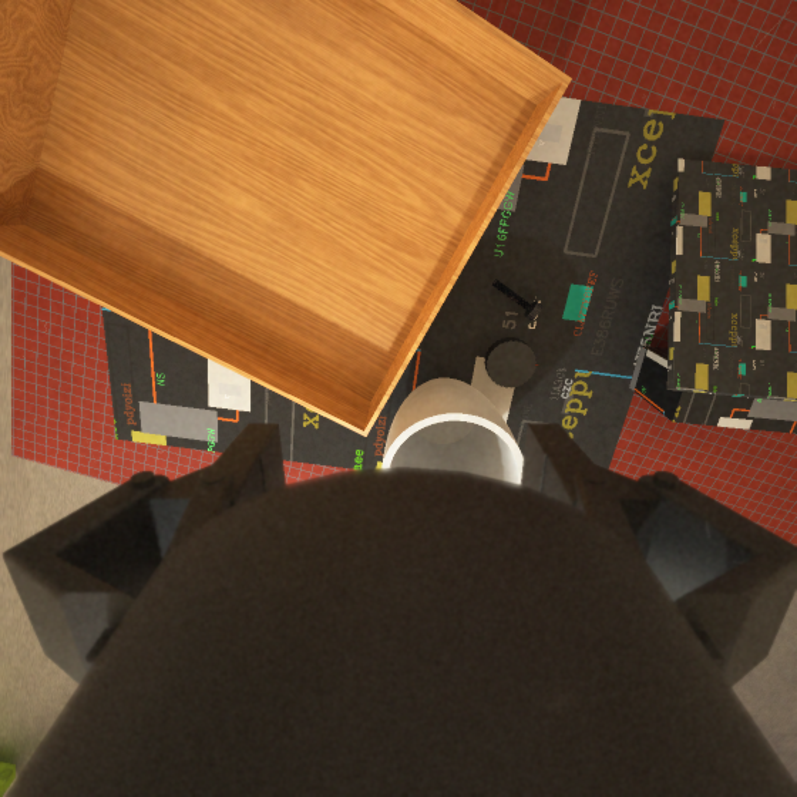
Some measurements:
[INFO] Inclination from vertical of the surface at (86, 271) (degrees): 0°
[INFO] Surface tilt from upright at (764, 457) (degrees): 90°
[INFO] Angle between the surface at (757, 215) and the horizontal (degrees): 28°
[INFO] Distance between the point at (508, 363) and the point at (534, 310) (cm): 4.6 cm
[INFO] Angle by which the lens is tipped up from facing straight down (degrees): 21°
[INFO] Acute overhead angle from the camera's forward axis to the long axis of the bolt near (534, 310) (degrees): 60°
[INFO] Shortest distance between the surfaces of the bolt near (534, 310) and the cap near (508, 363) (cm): 1.7 cm
